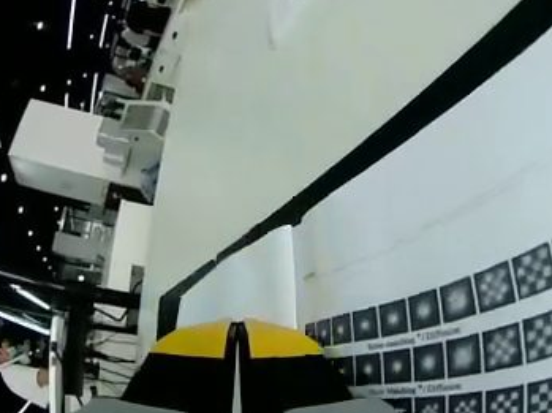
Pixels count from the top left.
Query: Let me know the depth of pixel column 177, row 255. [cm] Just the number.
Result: 30.7
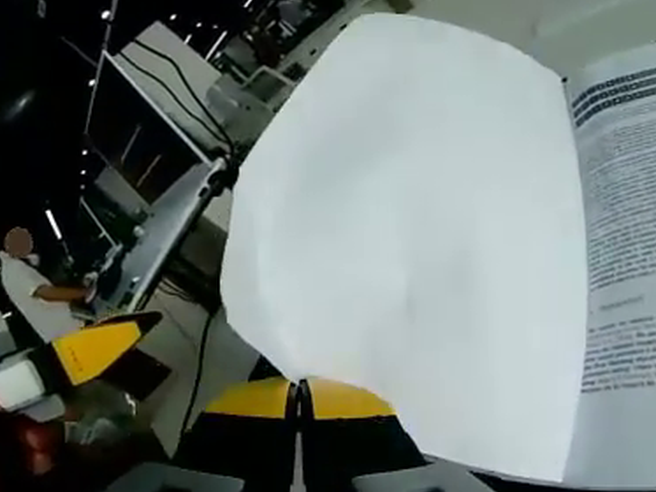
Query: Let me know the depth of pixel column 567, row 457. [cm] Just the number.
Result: 11.3
